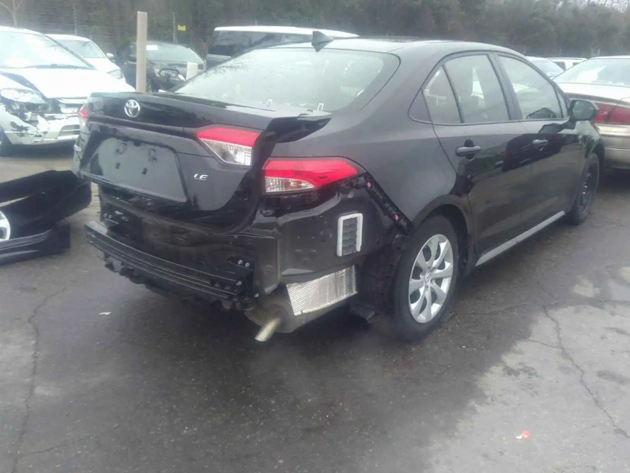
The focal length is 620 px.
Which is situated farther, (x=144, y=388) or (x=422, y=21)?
(x=422, y=21)

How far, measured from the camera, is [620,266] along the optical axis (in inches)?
198

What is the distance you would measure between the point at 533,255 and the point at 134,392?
11.6 feet

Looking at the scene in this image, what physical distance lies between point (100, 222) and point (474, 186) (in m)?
2.22

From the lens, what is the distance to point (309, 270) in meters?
2.91

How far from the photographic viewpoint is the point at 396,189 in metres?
3.15

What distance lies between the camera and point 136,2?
24.1 metres

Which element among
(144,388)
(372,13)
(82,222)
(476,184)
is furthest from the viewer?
(372,13)

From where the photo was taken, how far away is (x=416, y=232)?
333cm

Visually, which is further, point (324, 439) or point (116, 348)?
point (116, 348)

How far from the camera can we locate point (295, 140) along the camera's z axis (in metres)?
2.81

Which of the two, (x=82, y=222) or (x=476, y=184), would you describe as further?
(x=82, y=222)

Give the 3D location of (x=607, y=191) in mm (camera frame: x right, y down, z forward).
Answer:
(3563, -548, 7417)

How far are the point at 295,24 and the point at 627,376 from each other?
25186mm

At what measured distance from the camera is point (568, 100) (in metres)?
5.10

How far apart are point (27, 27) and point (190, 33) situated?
5.94 m

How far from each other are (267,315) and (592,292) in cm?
269

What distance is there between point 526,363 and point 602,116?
4288mm

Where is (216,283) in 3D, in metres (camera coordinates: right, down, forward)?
(-0.46, 0.22, 2.95)

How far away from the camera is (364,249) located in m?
3.06

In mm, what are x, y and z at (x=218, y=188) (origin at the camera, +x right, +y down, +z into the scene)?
(-439, -219, 2841)

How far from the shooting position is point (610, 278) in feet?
15.7

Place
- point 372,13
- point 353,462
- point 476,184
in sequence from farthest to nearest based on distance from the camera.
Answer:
point 372,13, point 476,184, point 353,462
